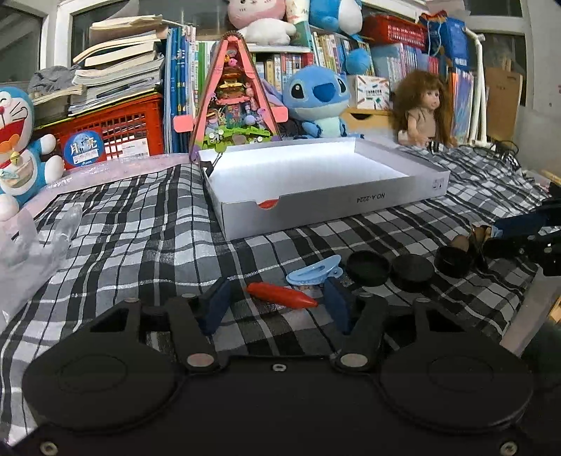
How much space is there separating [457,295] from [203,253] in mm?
191

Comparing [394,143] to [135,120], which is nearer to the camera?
[135,120]

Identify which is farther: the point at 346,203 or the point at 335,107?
the point at 335,107

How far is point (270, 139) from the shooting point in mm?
498

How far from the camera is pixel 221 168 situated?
1.254ft

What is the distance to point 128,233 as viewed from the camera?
0.228 m

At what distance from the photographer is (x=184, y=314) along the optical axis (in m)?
0.081

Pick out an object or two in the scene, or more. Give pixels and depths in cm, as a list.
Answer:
- light blue hair clip [313,271]: 17.1 cm
- red tapered clip [281,295]: 15.0 cm
- white shallow box [315,210]: 23.3 cm

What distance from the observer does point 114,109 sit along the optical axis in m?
0.418

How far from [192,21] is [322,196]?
2.686ft

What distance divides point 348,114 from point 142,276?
630 mm

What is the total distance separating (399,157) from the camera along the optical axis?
1.256 ft

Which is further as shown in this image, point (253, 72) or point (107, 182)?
point (253, 72)

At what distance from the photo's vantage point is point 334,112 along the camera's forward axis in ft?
1.666

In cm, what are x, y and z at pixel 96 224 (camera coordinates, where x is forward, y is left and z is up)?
(23.7, 20.0, -0.4)

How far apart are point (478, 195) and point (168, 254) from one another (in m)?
0.395

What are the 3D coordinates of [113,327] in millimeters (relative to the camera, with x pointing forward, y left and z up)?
(73, 58, -37)

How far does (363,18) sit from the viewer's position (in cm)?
64.6
